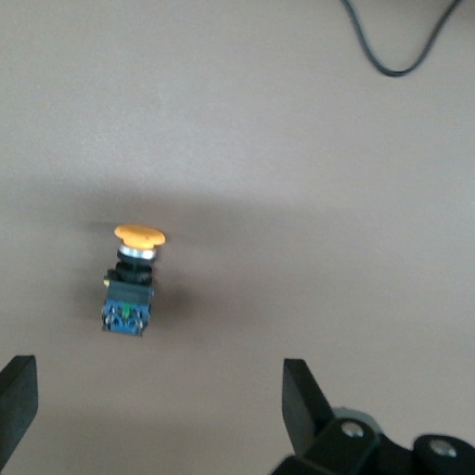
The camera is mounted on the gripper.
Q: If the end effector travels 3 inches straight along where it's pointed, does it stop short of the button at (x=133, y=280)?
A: yes
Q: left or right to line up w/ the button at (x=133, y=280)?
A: Left!
